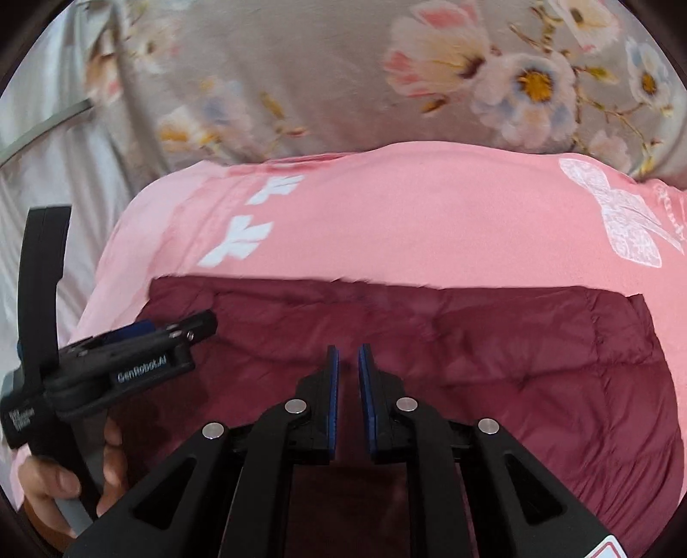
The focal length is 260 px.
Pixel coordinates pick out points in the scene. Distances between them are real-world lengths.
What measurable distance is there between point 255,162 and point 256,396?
1.804ft

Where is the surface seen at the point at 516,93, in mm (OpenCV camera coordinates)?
(293, -332, 288)

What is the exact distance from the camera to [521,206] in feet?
0.897

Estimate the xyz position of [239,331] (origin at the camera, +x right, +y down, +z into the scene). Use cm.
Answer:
(-8.3, 3.4, 19.8)

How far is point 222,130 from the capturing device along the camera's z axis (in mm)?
465

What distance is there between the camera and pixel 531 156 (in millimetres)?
362

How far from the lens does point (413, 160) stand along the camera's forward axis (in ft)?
1.280

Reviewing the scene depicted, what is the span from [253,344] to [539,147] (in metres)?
0.570

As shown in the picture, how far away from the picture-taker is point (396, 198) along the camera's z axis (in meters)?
0.347

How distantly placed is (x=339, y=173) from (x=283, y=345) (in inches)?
13.89

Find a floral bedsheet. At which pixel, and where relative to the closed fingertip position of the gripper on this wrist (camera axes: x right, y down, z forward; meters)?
(301, 86), offset (-0.078, -0.392, 0.234)

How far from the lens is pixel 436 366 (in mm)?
152

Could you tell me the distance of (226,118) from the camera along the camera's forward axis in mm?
438

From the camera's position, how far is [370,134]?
0.441 m

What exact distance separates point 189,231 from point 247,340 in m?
0.331

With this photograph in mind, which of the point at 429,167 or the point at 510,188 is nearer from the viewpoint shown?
the point at 510,188

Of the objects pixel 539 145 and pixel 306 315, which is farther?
pixel 539 145

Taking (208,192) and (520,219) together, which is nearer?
(520,219)
